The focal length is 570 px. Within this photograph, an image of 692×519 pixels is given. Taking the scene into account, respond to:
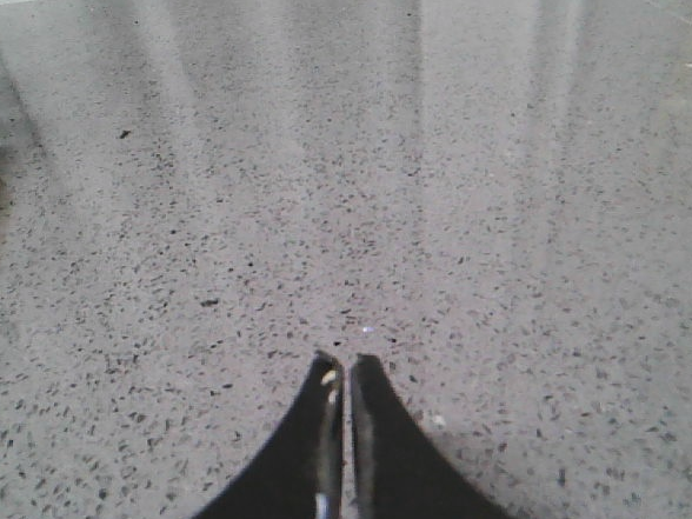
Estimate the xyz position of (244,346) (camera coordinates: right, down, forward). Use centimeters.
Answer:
(-3.2, 2.7, 18.2)

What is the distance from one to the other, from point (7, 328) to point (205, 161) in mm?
118

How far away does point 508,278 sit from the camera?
197 millimetres

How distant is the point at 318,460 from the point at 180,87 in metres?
0.326

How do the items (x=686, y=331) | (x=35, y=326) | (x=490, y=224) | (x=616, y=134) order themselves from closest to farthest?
(x=686, y=331)
(x=35, y=326)
(x=490, y=224)
(x=616, y=134)

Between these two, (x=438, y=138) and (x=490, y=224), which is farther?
(x=438, y=138)

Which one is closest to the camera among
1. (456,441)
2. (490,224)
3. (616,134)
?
(456,441)

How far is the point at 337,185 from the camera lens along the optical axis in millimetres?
253

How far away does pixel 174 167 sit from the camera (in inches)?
10.92

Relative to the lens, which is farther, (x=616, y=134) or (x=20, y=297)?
(x=616, y=134)

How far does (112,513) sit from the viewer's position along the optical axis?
0.143 m

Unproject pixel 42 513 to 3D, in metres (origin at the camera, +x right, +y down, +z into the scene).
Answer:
(-0.074, 0.062, 0.145)

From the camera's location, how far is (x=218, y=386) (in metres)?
0.171

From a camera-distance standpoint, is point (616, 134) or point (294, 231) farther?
point (616, 134)

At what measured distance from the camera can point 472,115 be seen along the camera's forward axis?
295 millimetres

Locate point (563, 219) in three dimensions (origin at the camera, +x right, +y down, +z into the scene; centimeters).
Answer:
(8.3, -1.5, 22.0)

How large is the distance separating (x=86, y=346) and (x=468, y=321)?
12.3 centimetres

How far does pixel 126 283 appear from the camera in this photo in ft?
0.693

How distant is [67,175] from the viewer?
0.278 metres

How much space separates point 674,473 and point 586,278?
70 mm

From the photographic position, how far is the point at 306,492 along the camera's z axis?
70 mm

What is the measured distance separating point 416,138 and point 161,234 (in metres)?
0.129

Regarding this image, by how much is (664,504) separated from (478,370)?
5.4cm
